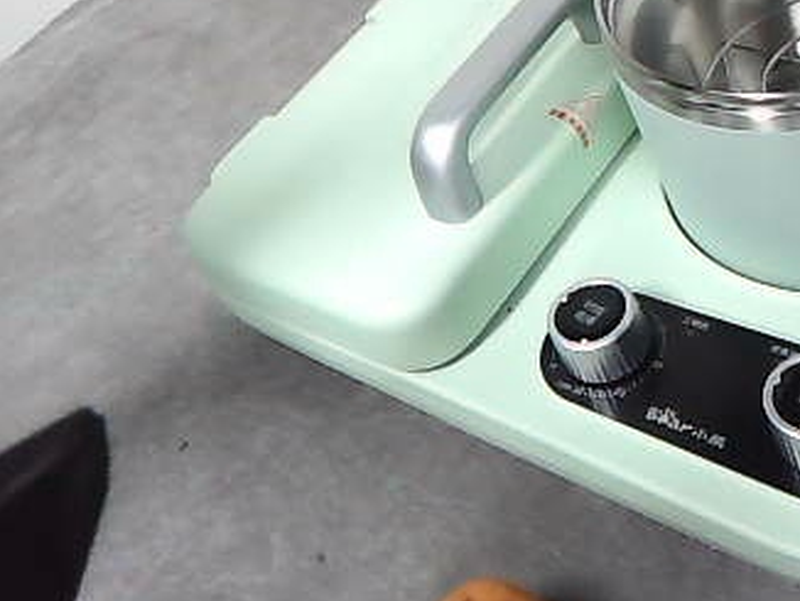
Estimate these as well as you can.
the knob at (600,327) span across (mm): 32
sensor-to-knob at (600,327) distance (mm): 382
